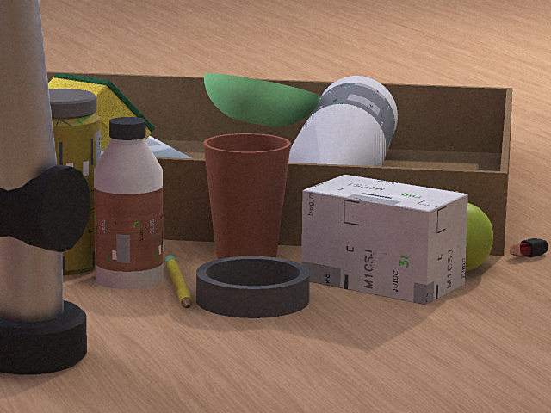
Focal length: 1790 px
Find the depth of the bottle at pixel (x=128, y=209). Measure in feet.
roughly 4.8 feet
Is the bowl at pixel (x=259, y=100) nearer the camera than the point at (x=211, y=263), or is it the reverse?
the point at (x=211, y=263)
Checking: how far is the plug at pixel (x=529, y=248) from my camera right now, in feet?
roughly 5.1 feet
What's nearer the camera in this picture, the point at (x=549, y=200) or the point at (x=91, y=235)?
the point at (x=91, y=235)
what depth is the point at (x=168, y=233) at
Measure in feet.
roughly 5.3 feet
